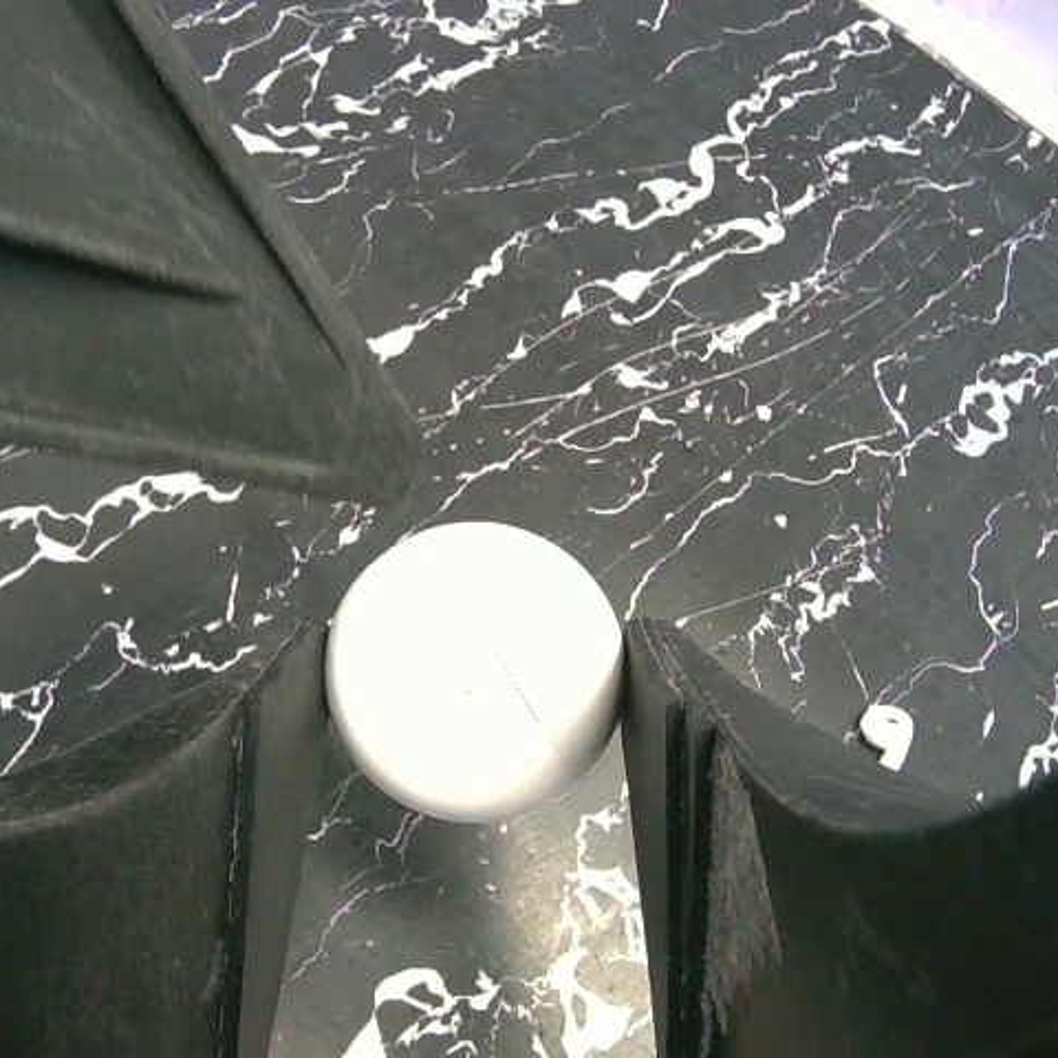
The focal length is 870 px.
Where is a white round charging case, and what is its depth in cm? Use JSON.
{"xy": [472, 668], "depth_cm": 13.4}
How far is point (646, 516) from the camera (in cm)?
32.6
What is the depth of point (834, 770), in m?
0.08
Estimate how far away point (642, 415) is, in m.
0.34
